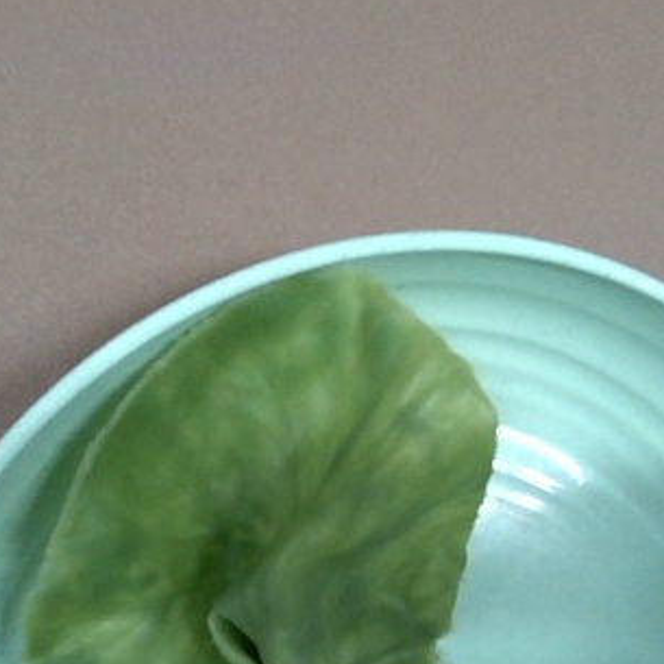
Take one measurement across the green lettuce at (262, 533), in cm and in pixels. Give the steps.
True size ≈ 6.8 cm
Endpoints: (63, 511), (463, 556)
Size in pixels = √((463 - 63)² + (556 - 511)²) = 403 px
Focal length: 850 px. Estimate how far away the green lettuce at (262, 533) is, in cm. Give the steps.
Depth = focal length × true size / size in pixels = 850 × 6.8 / 403 = 14.3 cm
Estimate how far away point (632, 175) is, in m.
0.177
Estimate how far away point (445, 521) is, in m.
0.148
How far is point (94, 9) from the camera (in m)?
0.150
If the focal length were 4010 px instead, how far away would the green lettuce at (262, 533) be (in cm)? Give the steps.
Depth = focal length × true size / size in pixels = 4010 × 6.8 / 403 = 67.7 cm
